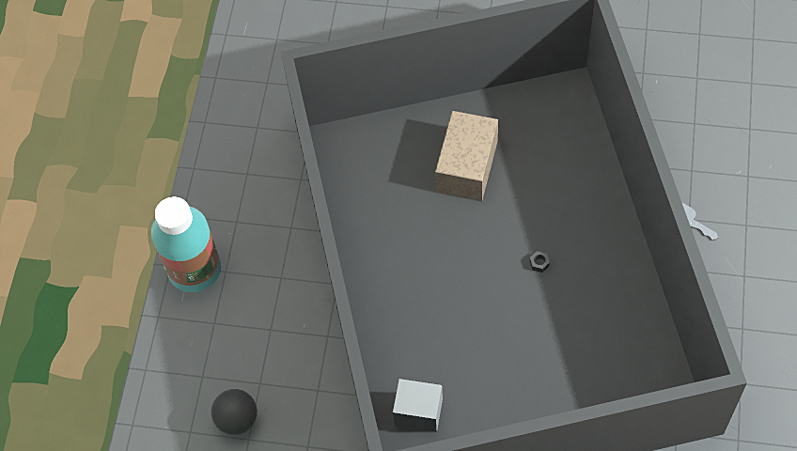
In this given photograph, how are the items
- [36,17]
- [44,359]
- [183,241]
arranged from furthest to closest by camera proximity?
[36,17], [44,359], [183,241]

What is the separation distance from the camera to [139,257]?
7.467ft

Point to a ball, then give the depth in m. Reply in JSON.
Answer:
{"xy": [234, 412], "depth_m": 1.223}

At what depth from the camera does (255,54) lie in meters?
1.440

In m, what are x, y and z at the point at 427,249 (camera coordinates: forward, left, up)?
(1.326, -0.026, -0.022)

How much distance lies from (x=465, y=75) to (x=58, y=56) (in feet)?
4.176

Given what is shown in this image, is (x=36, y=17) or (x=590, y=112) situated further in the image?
(x=36, y=17)

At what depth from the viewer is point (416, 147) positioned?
1.377 meters

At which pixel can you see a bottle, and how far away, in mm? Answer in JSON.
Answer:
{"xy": [185, 245], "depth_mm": 1249}

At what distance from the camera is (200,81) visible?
142.8 cm

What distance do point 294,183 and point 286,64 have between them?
0.433ft

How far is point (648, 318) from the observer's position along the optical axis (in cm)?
128.3

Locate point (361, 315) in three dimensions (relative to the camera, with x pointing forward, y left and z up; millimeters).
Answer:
(1298, 34, -81)

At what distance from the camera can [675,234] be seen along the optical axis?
1208 mm

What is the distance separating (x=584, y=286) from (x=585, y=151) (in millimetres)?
141

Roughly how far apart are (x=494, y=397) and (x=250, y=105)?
0.386m

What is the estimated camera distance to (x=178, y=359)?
1.290 meters

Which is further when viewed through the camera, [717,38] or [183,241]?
[717,38]

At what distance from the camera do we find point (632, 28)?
56.38 inches
